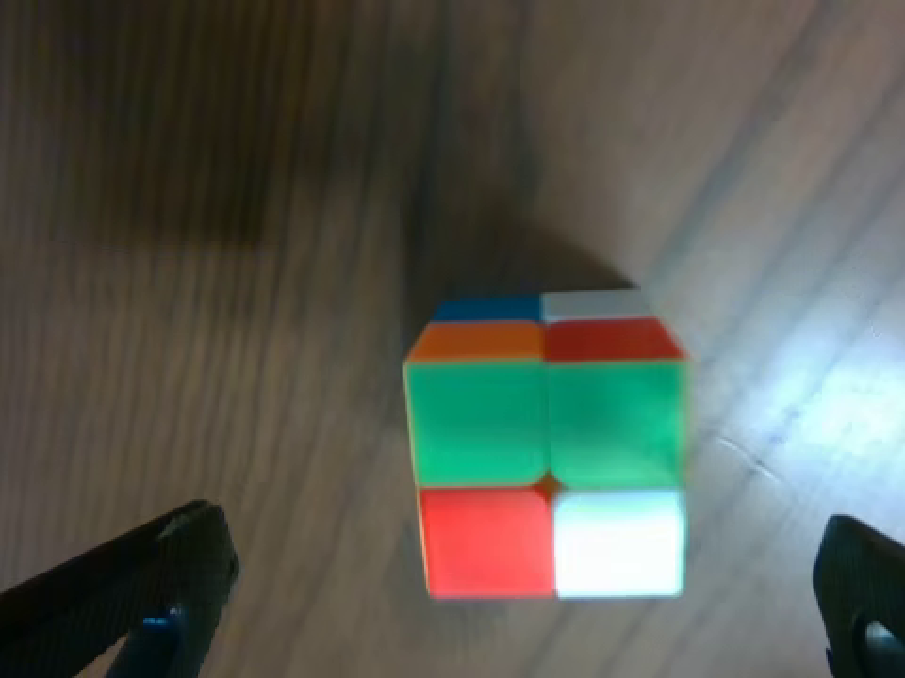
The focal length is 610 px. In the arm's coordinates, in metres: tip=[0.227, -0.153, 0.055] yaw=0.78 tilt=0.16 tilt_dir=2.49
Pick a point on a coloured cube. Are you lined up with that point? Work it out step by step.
Coloured cube: pixel (543, 375)
Where the gripper would land: (516, 501)
Offset right in the image ≈ 0.004 m
Offset up in the image ≈ 0.024 m
Image right, in the arm's axes = (cos(yaw), sin(yaw)) = (cos(0.78), sin(0.78)) = (0.711, 0.703)
Image up, in the arm's axes = (-sin(yaw), cos(yaw)) = (-0.703, 0.711)
Move = offset right × image right + offset up × image up = 0.004 × (0.711, 0.703) + 0.024 × (-0.703, 0.711) = (-0.014, 0.020) m
New position = tip + move = (0.227, -0.153) + (-0.014, 0.020) = (0.213, -0.133) m
Length of the move = √((-0.014)² + 0.020²) = 0.024 m
Lined up (within 0.02 m)? 0.024 ≥ 0.02, so no
